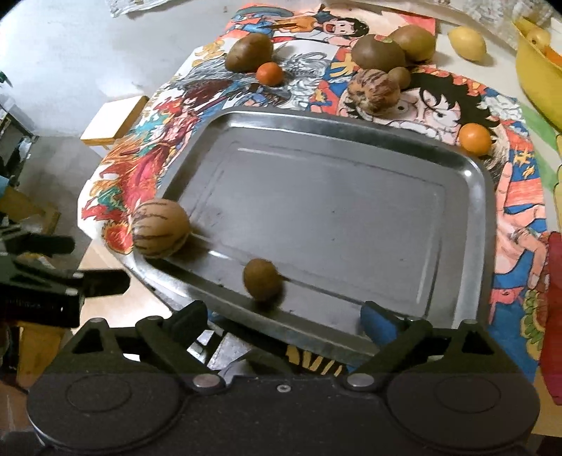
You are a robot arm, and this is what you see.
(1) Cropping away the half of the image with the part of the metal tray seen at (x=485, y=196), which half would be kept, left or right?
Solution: left
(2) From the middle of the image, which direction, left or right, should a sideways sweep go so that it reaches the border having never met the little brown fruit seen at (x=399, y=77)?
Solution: left
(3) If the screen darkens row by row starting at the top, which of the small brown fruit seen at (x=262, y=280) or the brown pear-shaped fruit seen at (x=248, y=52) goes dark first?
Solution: the brown pear-shaped fruit
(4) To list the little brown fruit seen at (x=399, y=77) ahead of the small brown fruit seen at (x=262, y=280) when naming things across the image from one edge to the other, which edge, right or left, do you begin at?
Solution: right
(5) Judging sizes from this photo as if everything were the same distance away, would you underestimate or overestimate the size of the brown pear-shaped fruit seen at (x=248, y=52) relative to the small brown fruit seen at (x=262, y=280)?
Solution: underestimate
